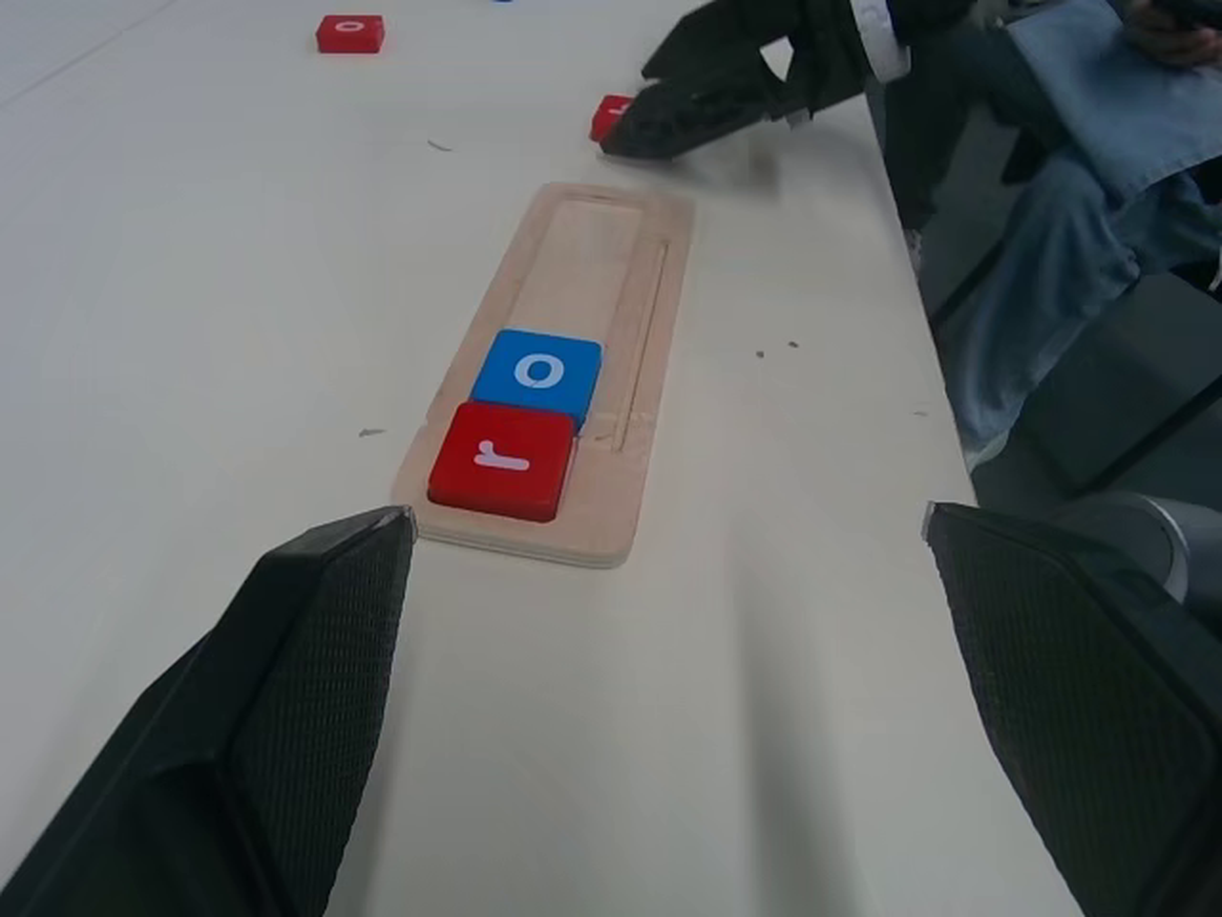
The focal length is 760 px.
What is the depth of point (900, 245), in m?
0.303
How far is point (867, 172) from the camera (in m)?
0.341
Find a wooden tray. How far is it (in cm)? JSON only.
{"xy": [592, 268], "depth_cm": 27.8}
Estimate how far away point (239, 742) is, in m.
0.060
